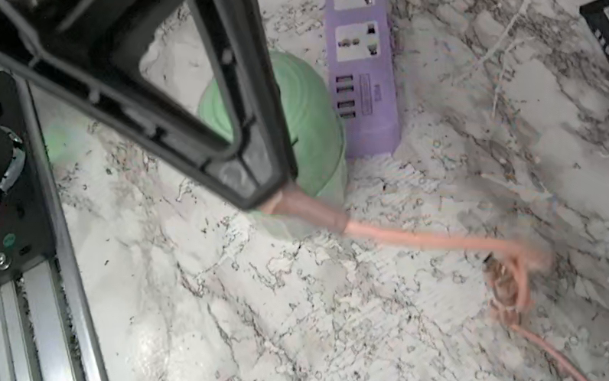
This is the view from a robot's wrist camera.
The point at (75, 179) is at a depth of 445 millimetres.
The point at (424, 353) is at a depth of 327 millimetres.
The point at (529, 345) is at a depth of 317 millimetres.
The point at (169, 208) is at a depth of 412 millimetres.
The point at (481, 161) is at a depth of 376 millimetres.
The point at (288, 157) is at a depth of 130 millimetres.
